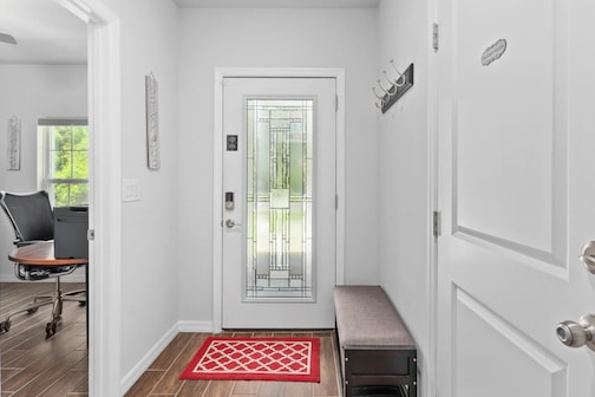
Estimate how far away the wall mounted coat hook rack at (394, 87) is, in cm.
248.1
